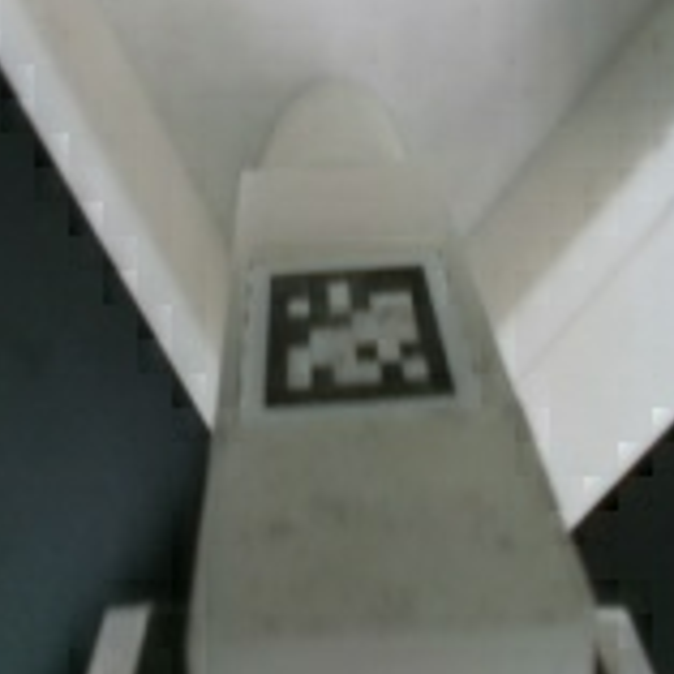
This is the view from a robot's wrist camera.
Checking: how far is the point at [345, 83] from my camera right now?
13.0 centimetres
Is it the point at [165, 23] or the point at [148, 513] that's farther from the camera?
the point at [148, 513]
How long would a straight line from the point at [148, 513] to the point at [233, 10] be?
7.1 centimetres
How far into the scene is the point at [36, 487], counting from the camera?
15.7 centimetres
